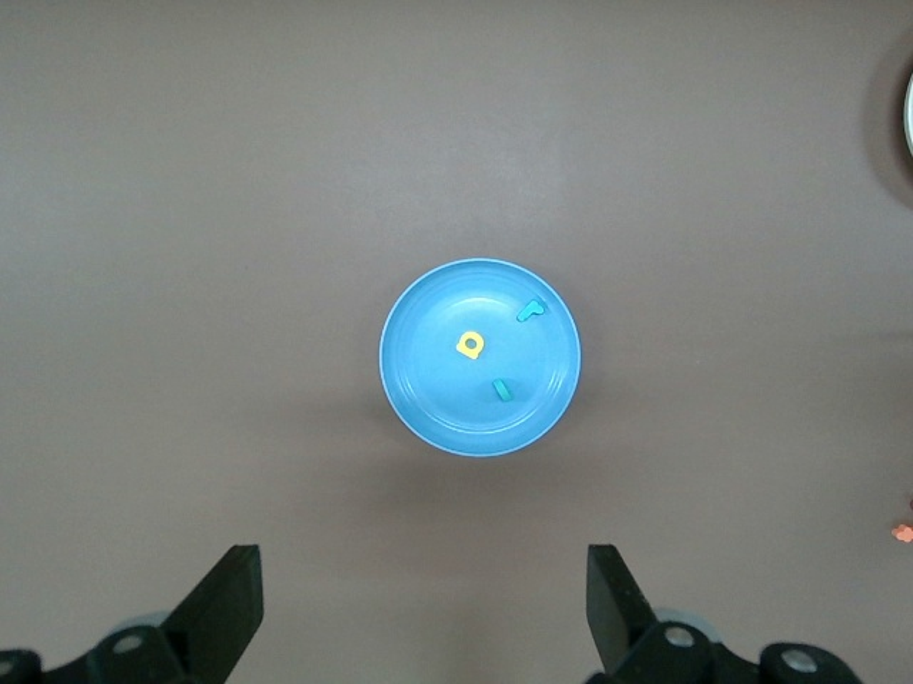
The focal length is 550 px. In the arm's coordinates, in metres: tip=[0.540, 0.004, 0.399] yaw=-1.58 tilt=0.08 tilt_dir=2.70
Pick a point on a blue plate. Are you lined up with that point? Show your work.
Blue plate: at (480, 341)
Going straight down, the gripper lands at: (464, 346)
Offset right in the picture ≈ 0.016 m
Offset up in the picture ≈ 0.005 m
Picture right, in the arm's axes = (cos(yaw), sin(yaw)) = (cos(-1.58), sin(-1.58)) = (-0.009, -1.000)
Picture up, in the arm's axes = (-sin(yaw), cos(yaw)) = (1.000, -0.009)
Move = offset right * picture right + offset up * picture up = 0.016 * (-0.009, -1.000) + 0.005 * (1.000, -0.009) = (0.005, -0.016) m
New position = tip + move = (0.540, 0.004) + (0.005, -0.016) = (0.545, -0.012) m
Distance to move = sqrt(0.005^2 + (-0.016)^2) = 0.017 m
Lined up (within 0.02 m)? 0.017 < 0.02, so yes
